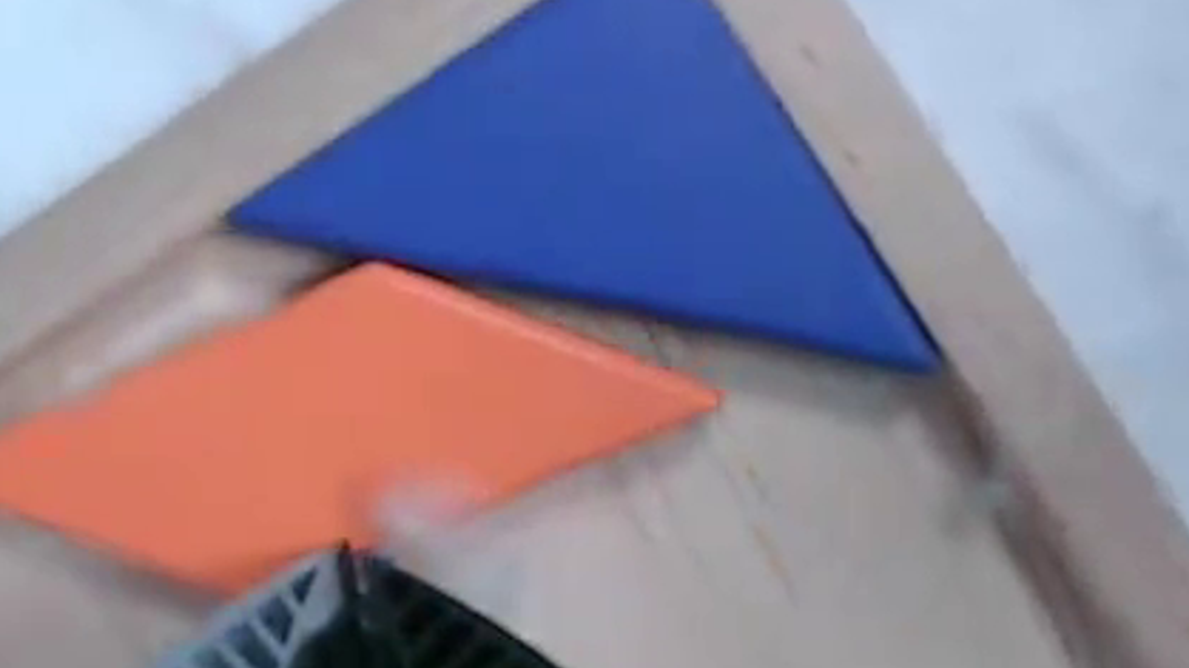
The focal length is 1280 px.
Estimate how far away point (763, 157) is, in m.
0.115
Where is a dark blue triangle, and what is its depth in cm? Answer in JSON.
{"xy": [615, 154], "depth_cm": 11.6}
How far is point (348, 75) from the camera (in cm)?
11.8
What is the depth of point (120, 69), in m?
0.124
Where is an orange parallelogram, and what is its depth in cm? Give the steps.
Location: (314, 427)
Opposite edges: (273, 312), (373, 544)
Apparent span = √((373 − 273)² + (544 − 312)²) = 253 px
Actual span ≈ 2.4 cm
Depth = focal length × actual span ÷ apparent span = 1280 × 2.4 ÷ 253 = 12.1 cm
